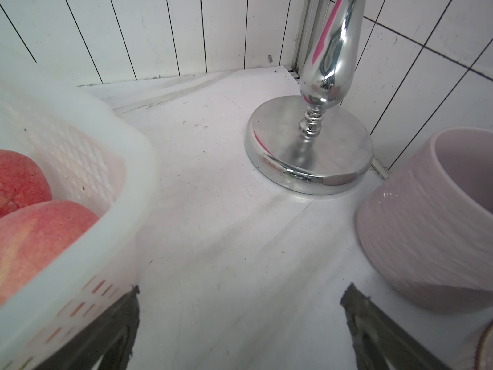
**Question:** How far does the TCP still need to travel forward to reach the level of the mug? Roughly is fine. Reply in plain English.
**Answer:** Roughly 3 cm ahead of the tips.

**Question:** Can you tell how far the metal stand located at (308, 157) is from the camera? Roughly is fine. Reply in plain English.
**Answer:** The depth is 22 cm.

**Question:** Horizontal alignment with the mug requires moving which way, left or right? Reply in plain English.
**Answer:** Right, judging by the image.

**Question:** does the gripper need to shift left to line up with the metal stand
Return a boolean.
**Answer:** false

